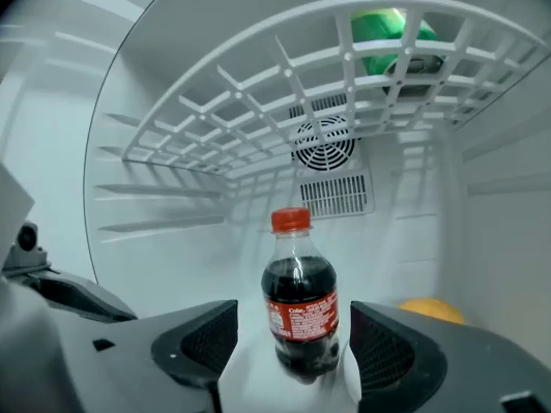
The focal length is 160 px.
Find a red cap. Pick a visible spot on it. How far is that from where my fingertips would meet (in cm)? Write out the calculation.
Where the fingertips would meet: pixel (281, 300), depth ≈ 10.7 cm
Red cap: pixel (289, 219), depth ≈ 10.7 cm
Forward = object depth - fingertip depth = 10.7 - 10.7 = 0.0 cm
Right of the fingertips ≈ 0.6 cm
Down from the fingertips ≈ -5.8 cm
Total distance = sqrt(forward^2 + right^2 + down^2) = sqrt(0.0^2 + 0.6^2 + (-5.8)^2) = 5.8 cm
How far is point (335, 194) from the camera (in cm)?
20.3
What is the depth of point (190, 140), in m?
0.122
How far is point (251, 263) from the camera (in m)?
0.267
